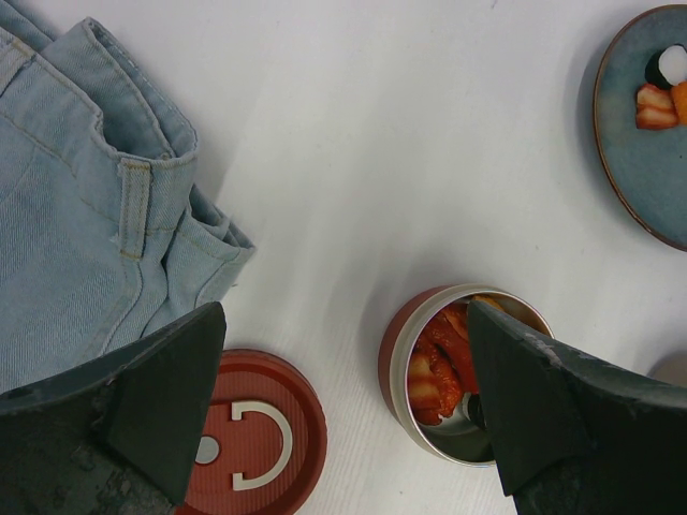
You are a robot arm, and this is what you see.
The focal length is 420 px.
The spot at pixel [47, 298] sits 23.5cm from the camera.
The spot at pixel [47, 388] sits 7.6cm from the camera.
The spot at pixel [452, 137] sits 32.3cm from the camera.
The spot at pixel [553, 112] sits 34.6cm from the camera.
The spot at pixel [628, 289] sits 35.3cm from the camera.
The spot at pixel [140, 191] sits 19.5cm from the camera.
